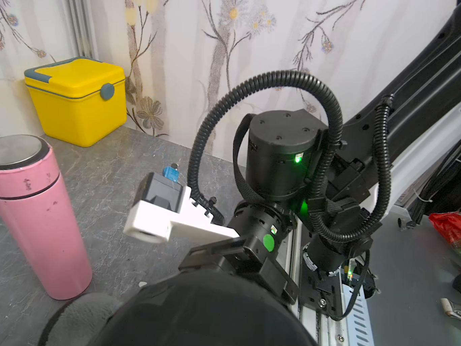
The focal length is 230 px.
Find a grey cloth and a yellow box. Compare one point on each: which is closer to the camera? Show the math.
Grey cloth: at (75, 326), depth ≈ 16.4 cm
Yellow box: at (77, 89), depth ≈ 53.2 cm
Compare the depths: 16.4 < 53.2
Closer to the camera: grey cloth
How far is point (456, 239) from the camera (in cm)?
53.3
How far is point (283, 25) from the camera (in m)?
0.518
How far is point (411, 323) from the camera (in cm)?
39.0
